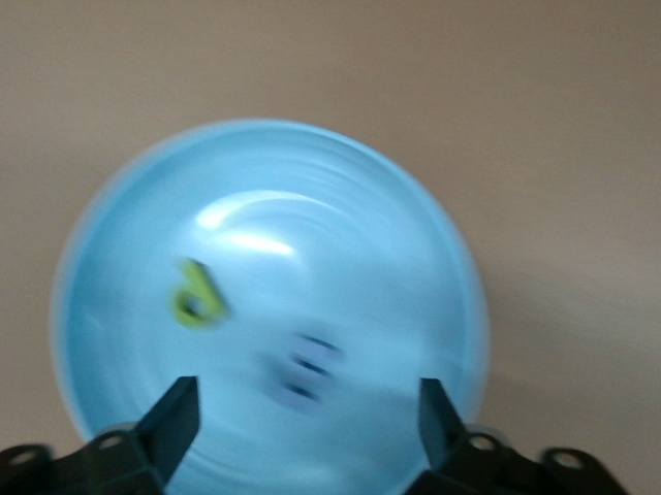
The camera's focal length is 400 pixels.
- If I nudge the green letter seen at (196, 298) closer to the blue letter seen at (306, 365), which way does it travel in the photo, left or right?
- Right
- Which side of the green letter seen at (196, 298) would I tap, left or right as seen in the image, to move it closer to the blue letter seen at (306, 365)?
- Left
